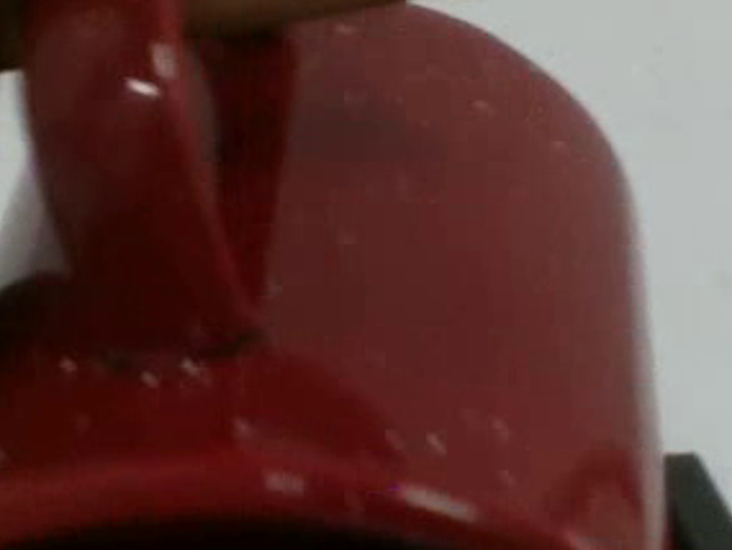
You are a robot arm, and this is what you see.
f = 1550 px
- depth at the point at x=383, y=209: 156 millimetres
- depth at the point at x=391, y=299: 143 millimetres
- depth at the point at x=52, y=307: 142 millimetres
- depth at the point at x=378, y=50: 181 millimetres
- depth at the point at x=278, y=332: 137 millimetres
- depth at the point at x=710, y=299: 387 millimetres
